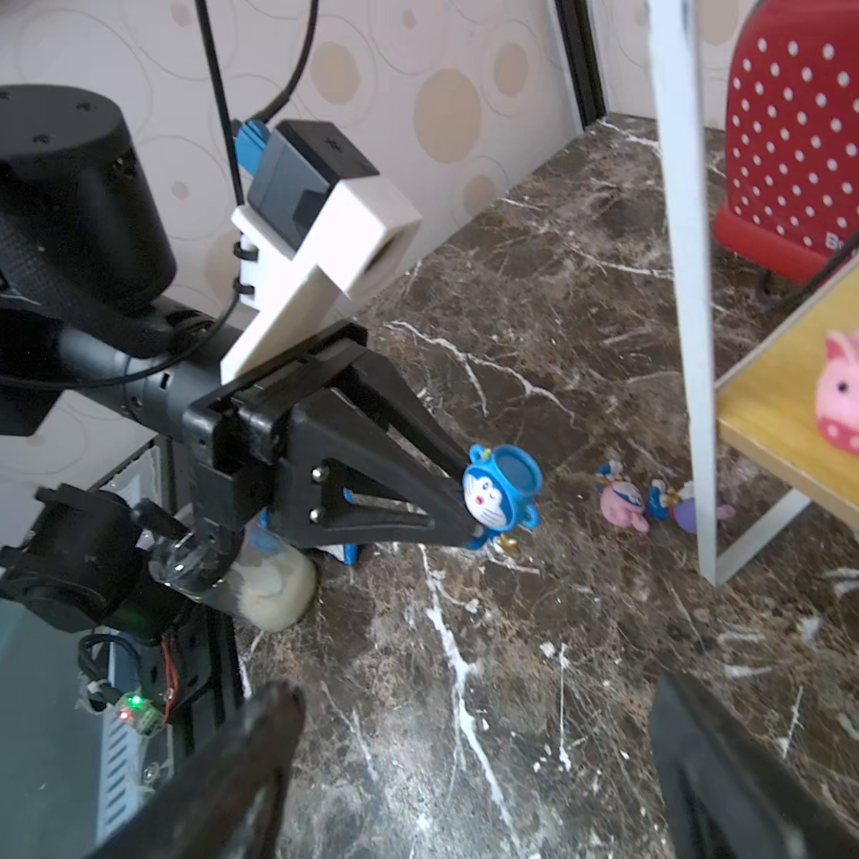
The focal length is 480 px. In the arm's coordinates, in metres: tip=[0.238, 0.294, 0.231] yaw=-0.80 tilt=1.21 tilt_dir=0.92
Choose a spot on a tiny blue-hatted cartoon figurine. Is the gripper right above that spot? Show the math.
Tiny blue-hatted cartoon figurine: at (502, 481)
Spot straight below the gripper: (633, 812)
Error right in the picture ~ -0.010 m
Error up in the picture ~ 0.082 m
Picture right, in the arm's axes = (cos(yaw), sin(yaw)) = (cos(-0.80), sin(-0.80)) = (0.697, -0.717)
Picture up, in the arm's axes = (-sin(yaw), cos(yaw)) = (0.717, 0.697)
Move = error right * picture right + error up * picture up = -0.010 * (0.697, -0.717) + 0.082 * (0.717, 0.697) = (0.052, 0.064) m
Goal = tip + move = (0.238, 0.294) + (0.052, 0.064) = (0.290, 0.358) m
Distance to move = sqrt(0.052**2 + 0.064**2) = 0.082 m
Lined up (within 0.02 m)? 0.082 >= 0.02, so no
